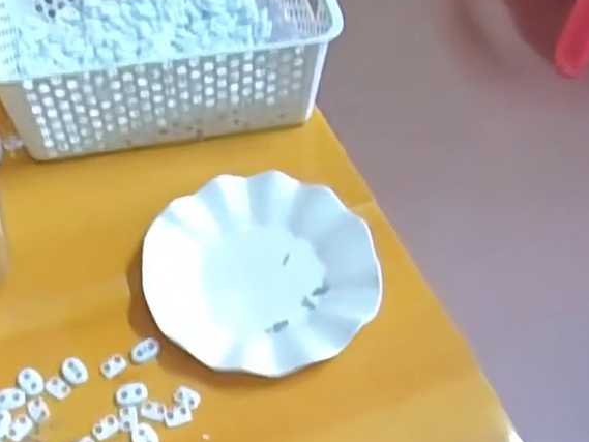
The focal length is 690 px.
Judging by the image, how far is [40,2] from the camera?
69.4 cm

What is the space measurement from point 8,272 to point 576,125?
61.66 inches

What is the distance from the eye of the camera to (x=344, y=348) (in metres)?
0.515

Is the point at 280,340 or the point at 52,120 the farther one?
the point at 52,120

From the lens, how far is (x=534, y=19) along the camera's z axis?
1708 mm

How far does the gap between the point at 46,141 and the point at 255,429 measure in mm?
314

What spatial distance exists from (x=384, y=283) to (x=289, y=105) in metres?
0.203

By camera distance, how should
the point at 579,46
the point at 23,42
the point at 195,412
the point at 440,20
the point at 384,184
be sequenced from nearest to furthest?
1. the point at 195,412
2. the point at 23,42
3. the point at 579,46
4. the point at 440,20
5. the point at 384,184

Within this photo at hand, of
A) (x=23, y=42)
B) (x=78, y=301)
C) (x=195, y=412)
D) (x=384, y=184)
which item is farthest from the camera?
(x=384, y=184)

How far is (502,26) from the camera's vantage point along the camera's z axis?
1791 mm

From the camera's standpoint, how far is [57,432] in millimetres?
479

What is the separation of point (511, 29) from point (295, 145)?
1.289m

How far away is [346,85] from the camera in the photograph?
217.2cm

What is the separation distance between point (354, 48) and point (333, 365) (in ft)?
5.659

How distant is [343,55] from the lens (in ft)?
6.992

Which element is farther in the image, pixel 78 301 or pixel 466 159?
pixel 466 159

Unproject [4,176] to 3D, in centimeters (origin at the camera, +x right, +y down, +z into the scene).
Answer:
(-26.7, -4.1, 62.6)

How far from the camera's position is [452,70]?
195.2 centimetres

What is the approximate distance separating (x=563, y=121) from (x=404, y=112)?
1.553ft

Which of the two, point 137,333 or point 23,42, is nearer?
point 137,333

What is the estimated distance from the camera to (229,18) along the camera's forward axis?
698mm

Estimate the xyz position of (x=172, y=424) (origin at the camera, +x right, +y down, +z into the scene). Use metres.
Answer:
(-0.087, 0.146, 0.487)

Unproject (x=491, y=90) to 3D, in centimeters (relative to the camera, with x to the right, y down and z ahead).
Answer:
(53.3, -35.4, 189.6)
